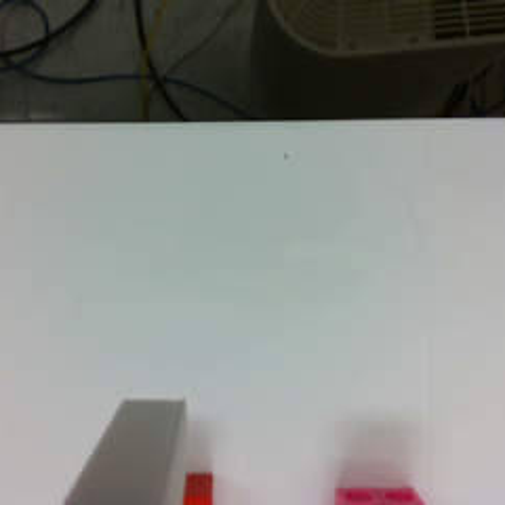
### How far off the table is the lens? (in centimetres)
The camera is 32.2 cm above the table.

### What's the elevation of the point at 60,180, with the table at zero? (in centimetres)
The point at 60,180 is 0.0 cm above the table.

